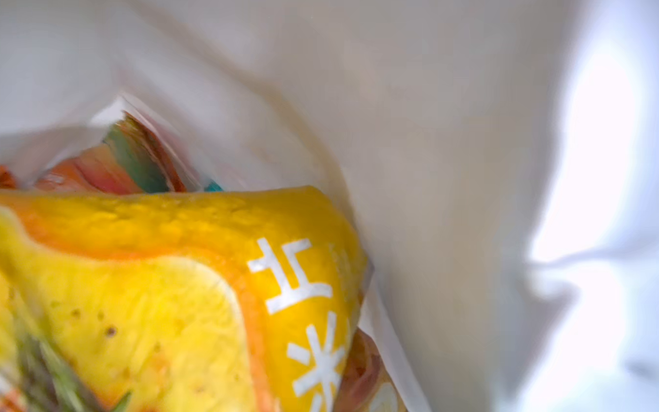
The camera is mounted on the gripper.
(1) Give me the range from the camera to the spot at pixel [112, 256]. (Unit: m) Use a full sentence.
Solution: Seen from the camera, the spot at pixel [112, 256] lies at a depth of 0.059 metres.
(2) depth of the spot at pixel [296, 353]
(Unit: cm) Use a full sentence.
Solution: The range from the camera to the spot at pixel [296, 353] is 7.2 centimetres.
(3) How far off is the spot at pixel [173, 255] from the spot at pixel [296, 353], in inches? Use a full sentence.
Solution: The distance from the spot at pixel [296, 353] to the spot at pixel [173, 255] is 1.3 inches.
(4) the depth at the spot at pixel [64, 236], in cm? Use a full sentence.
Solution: The camera sees the spot at pixel [64, 236] at a depth of 5.6 centimetres.
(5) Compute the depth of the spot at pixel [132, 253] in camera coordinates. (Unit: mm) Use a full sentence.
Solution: Measured from the camera, the spot at pixel [132, 253] is 61 millimetres away.
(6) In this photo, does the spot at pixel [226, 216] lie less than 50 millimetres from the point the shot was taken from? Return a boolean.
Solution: False
